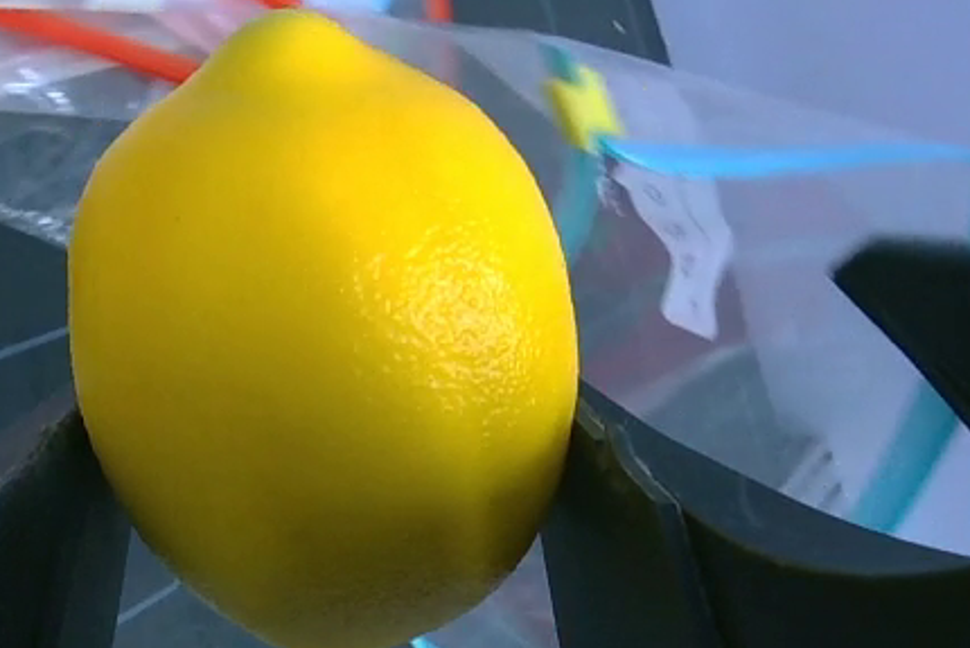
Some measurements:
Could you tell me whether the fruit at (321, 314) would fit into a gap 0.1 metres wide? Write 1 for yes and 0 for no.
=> 1
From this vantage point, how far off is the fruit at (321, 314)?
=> 89 millimetres.
